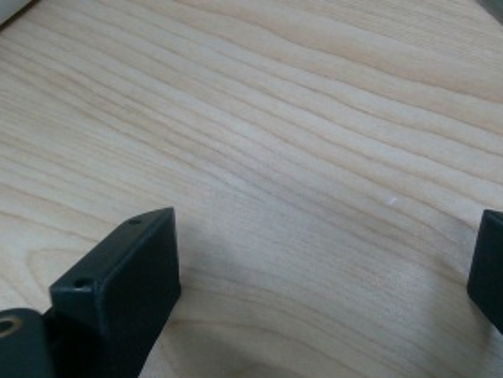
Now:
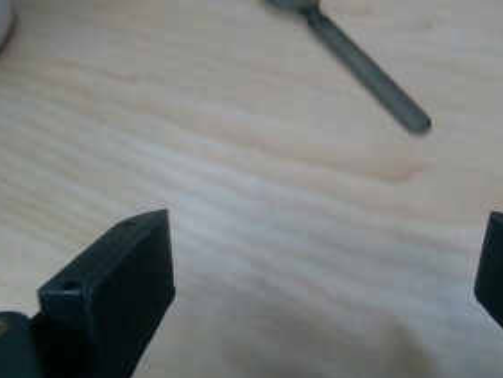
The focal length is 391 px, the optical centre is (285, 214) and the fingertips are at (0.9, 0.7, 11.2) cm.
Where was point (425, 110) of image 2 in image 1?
out of view
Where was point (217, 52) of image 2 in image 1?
out of view
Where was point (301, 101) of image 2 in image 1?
[415, 20]
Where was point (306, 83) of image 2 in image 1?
[421, 2]
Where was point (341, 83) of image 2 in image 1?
[462, 5]
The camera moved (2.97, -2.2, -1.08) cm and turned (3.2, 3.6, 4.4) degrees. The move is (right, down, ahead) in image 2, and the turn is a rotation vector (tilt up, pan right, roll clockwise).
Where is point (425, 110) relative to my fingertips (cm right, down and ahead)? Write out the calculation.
Match in image 1: out of view, so can't triangulate
Depth by eye ≈ 17.1 cm
Right of the camera = (x - centre x) * depth / focal length = (425 - 285) * 17.1 / 391 = 6.1 cm
Down from the camera = (y - centre y) * depth / focal length = (110 - 214) * 17.1 / 391 = -4.5 cm
From the fingertips = (right, down, depth) - fingertips = (6.1, -4.5, 17.1) - (0.9, 0.7, 11.2) = (5.2, -5.2, 5.9) cm
Would the fingertips close on that exact spot? no
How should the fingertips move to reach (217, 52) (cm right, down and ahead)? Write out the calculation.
Match in image 1: out of view, so can't triangulate
Depth by eye ≈ 19.2 cm
Right of the camera = (x - centre x) * depth / focal length = (217 - 285) * 19.2 / 391 = -3.3 cm
Down from the camera = (y - centre y) * depth / focal length = (52 - 214) * 19.2 / 391 = -8.0 cm
From the fingertips = (right, down, depth) - fingertips = (-3.3, -8.0, 19.2) - (0.9, 0.7, 11.2) = (-4.2, -8.7, 8.0) cm
Would the fingertips close on that exact spot? no
